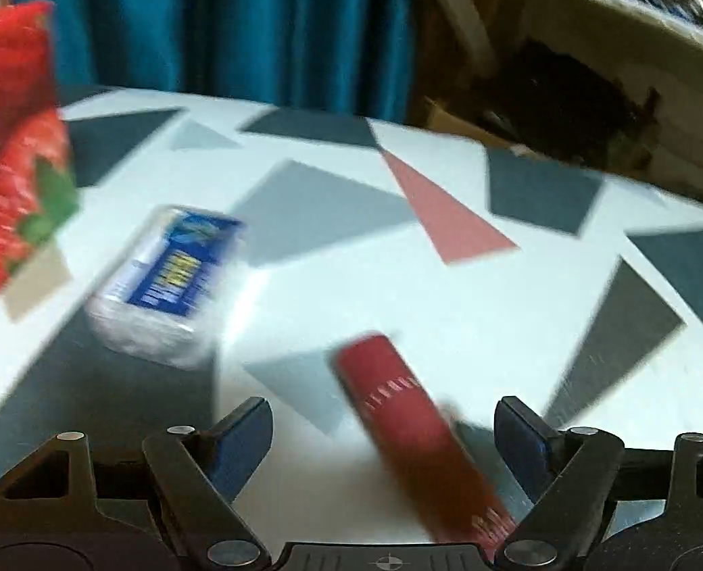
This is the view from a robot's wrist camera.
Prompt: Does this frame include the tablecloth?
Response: Yes.

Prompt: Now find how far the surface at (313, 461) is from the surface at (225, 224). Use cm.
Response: 11.8 centimeters.

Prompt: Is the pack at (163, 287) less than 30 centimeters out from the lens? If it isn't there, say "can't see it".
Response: Yes.

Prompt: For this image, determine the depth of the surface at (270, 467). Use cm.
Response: 17.5 centimeters.

